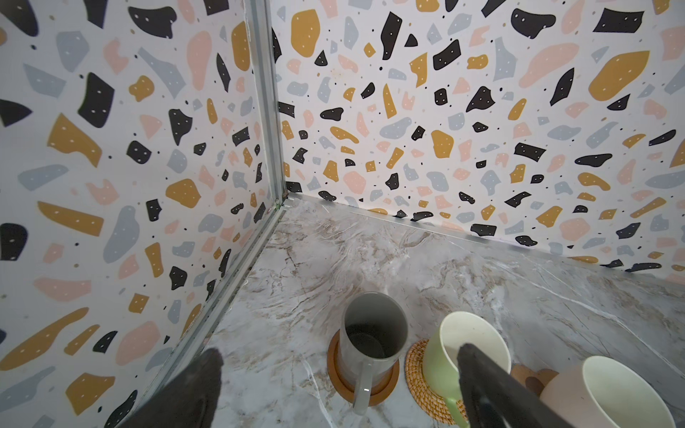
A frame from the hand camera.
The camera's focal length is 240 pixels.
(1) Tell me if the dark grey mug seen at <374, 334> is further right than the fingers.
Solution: yep
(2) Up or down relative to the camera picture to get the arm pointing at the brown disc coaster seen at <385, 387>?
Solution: down
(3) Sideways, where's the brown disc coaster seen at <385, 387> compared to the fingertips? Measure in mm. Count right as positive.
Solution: +71
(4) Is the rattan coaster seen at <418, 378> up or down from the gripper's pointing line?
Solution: down
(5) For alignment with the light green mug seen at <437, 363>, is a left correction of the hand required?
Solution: nope
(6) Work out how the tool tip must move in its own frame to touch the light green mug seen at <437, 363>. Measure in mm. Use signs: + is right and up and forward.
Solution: +127, -191, +134
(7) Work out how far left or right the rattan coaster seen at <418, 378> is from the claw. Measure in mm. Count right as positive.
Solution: +123
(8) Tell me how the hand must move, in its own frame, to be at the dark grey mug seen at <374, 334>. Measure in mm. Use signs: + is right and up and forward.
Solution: +59, -220, +201
